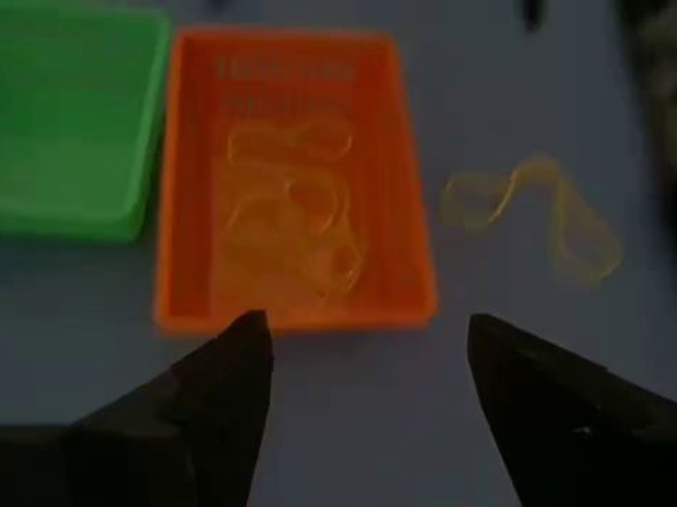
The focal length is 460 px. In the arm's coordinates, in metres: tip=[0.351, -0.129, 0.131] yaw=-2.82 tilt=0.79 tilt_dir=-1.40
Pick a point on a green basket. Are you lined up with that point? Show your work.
Green basket: pixel (21, 83)
Where the gripper would land if it went straight down: (314, 403)
Error right in the picture ≈ -0.171 m
Error up in the picture ≈ 0.167 m
Picture right, in the arm's axes = (cos(yaw), sin(yaw)) = (cos(-2.82), sin(-2.82)) = (-0.949, -0.316)
Picture up, in the arm's axes = (-sin(yaw), cos(yaw)) = (0.316, -0.949)
Move = error right × picture right + error up × picture up = -0.171 × (-0.949, -0.316) + 0.167 × (0.316, -0.949) = (0.215, -0.104) m
Goal = tip + move = (0.351, -0.129) + (0.215, -0.104) = (0.566, -0.233) m
Distance to move = √(0.215² + (-0.104)²) = 0.239 m
Lined up (within 0.02 m)? 0.239 ≥ 0.02, so no
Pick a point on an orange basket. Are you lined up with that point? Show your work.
Orange basket: pixel (294, 231)
Where the gripper would land if it went straight down: (314, 403)
Error right in the picture ≈ -0.013 m
Error up in the picture ≈ 0.090 m
Picture right, in the arm's axes = (cos(yaw), sin(yaw)) = (cos(-2.82), sin(-2.82)) = (-0.949, -0.316)
Picture up, in the arm's axes = (-sin(yaw), cos(yaw)) = (0.316, -0.949)
Move = error right × picture right + error up × picture up = -0.013 × (-0.949, -0.316) + 0.090 × (0.316, -0.949) = (0.041, -0.081) m
Goal = tip + move = (0.351, -0.129) + (0.041, -0.081) = (0.392, -0.210) m
Distance to move = √(0.041² + (-0.081)²) = 0.091 m
Lined up (within 0.02 m)? 0.091 ≥ 0.02, so no
